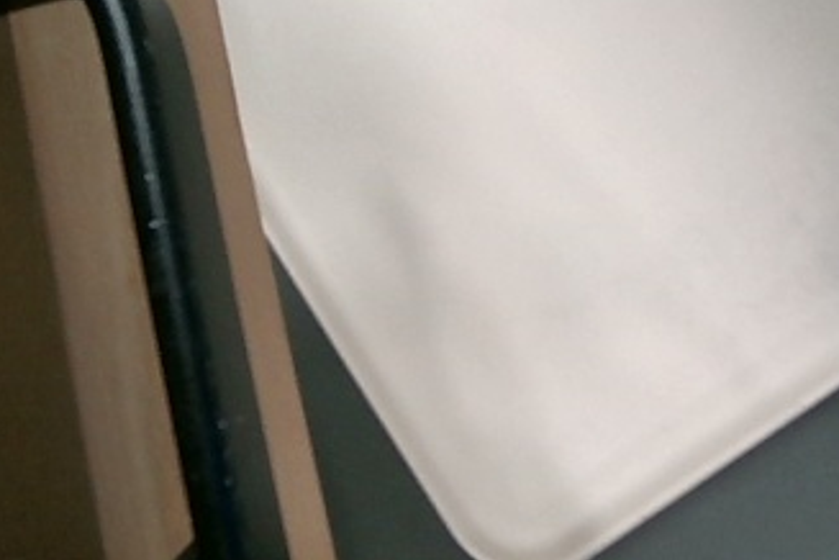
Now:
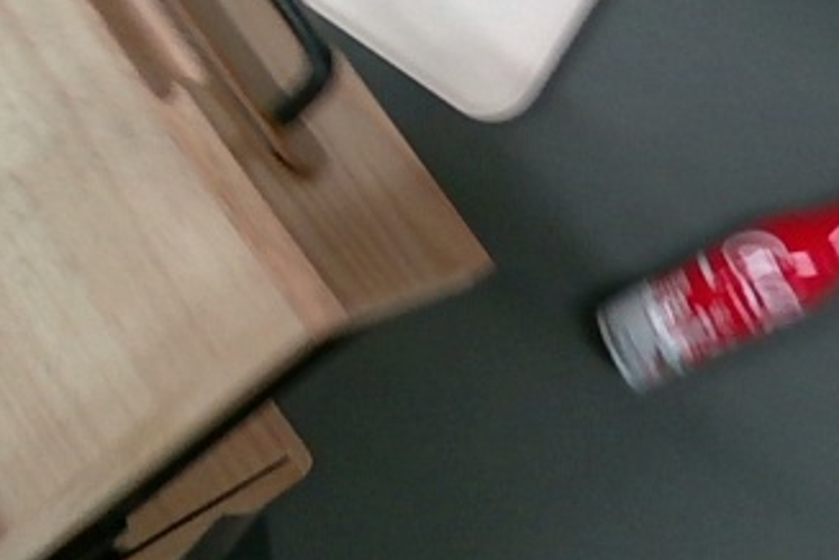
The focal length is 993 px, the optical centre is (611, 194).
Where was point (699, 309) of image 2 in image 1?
out of view
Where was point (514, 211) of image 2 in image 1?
out of view
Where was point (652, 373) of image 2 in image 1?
out of view
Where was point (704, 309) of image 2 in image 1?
out of view
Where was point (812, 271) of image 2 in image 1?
out of view
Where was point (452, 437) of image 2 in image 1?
out of view
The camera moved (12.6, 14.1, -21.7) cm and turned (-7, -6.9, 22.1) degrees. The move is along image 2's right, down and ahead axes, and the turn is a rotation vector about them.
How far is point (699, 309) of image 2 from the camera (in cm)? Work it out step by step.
In image 1: out of view, so can't triangulate
Depth by eye ≈ 56.4 cm
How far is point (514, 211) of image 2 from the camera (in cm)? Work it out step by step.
In image 1: out of view, so can't triangulate
Depth by eye ≈ 61.8 cm
